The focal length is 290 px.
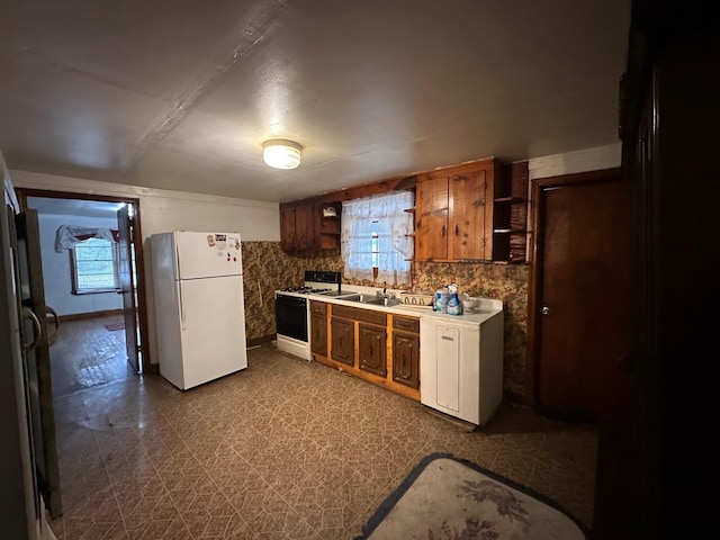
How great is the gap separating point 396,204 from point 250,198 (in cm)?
226

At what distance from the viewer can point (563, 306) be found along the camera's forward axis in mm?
2564

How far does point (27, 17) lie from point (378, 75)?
4.11ft

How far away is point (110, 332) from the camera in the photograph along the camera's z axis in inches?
225

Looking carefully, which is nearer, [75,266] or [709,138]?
[709,138]

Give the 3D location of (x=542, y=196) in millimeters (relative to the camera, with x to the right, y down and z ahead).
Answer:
(1623, -654, 2604)

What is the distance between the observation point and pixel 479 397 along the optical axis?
2377mm

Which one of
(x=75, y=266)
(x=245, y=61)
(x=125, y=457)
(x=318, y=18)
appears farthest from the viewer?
(x=75, y=266)

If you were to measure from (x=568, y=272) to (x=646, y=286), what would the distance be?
7.16 ft

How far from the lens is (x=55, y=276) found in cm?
648

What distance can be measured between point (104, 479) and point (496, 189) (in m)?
3.66

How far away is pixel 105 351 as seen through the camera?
4.55 meters

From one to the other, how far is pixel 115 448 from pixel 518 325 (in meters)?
3.51

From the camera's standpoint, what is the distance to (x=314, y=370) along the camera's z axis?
3621 mm

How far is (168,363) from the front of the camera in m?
3.36

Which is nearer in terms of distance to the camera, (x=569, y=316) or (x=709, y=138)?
(x=709, y=138)

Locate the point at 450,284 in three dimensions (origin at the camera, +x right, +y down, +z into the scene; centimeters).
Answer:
(98, 15, 316)

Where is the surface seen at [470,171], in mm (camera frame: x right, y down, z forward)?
(1006, -894, 2662)

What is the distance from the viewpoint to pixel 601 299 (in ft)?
7.90

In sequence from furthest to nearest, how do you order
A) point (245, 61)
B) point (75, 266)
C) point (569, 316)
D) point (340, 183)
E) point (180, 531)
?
point (75, 266) → point (340, 183) → point (569, 316) → point (180, 531) → point (245, 61)

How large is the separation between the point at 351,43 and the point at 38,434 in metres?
2.50

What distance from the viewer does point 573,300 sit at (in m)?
2.52

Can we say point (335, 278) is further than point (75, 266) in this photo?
No
